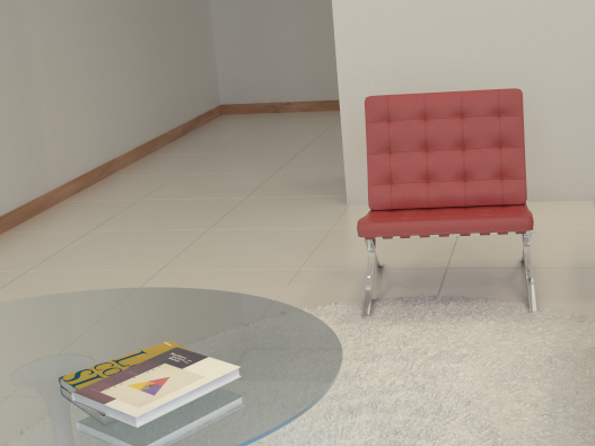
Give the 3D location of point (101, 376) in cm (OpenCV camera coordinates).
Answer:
(-50, 39, 263)

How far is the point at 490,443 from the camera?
294 cm

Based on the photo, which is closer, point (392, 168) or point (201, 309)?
point (201, 309)

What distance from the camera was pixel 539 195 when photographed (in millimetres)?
5529

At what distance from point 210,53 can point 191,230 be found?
4022 mm

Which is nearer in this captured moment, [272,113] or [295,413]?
[295,413]

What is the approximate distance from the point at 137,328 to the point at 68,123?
12.8 ft

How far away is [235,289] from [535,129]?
78.7 inches

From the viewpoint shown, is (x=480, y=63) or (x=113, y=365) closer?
(x=113, y=365)

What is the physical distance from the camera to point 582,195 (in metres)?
5.47

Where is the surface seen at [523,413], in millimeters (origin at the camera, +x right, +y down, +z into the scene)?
(707, 598, 3096)

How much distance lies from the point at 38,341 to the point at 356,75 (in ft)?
10.1

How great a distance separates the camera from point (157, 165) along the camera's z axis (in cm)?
742

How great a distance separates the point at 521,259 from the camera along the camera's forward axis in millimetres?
4504

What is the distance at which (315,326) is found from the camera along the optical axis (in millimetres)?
2894

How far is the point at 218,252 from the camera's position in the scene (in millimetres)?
5130

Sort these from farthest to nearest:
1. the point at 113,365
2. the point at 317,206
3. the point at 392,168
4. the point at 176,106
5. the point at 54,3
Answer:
1. the point at 176,106
2. the point at 54,3
3. the point at 317,206
4. the point at 392,168
5. the point at 113,365

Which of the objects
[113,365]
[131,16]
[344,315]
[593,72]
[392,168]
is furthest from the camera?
[131,16]

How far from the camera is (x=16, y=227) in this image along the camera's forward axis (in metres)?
5.98

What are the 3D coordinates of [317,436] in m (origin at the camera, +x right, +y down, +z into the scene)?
(0.06, 0.66, 3.09)

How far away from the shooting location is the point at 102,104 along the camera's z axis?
7132mm

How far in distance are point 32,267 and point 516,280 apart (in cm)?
244

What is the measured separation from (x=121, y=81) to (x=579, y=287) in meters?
4.31
